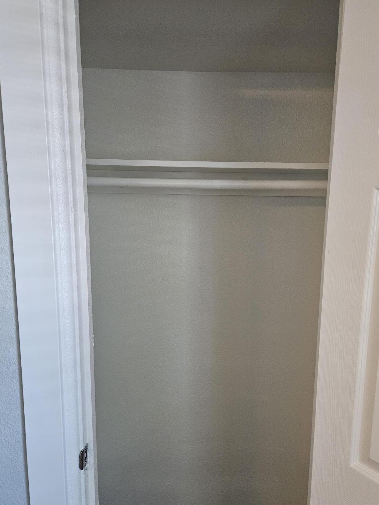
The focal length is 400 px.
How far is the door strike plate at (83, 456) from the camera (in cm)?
105.1
